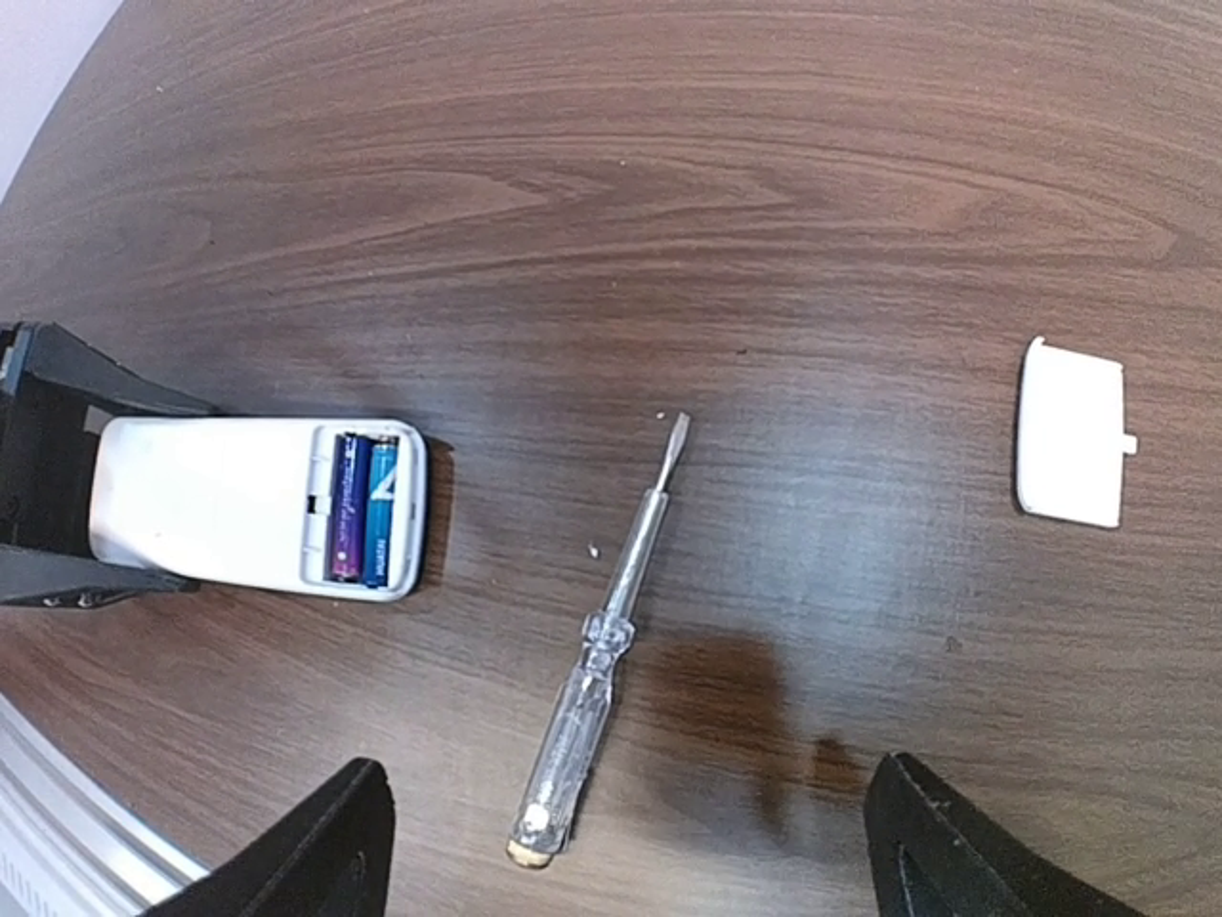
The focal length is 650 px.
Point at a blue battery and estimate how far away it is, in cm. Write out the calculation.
Pixel: (384, 463)
Edge pixels: (373, 587), (385, 442)
Size in the image = sqrt((385 - 373)^2 + (587 - 442)^2) = 145 px
Actual size: about 4.2 cm
Depth = focal length * actual size / size in the image = 650 * 4.2 / 145 = 18.8 cm
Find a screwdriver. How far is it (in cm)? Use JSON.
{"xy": [541, 830], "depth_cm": 15.1}
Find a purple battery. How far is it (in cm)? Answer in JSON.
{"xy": [350, 486], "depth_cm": 17.7}
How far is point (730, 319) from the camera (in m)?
0.185
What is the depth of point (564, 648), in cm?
17.3
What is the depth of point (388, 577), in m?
0.176
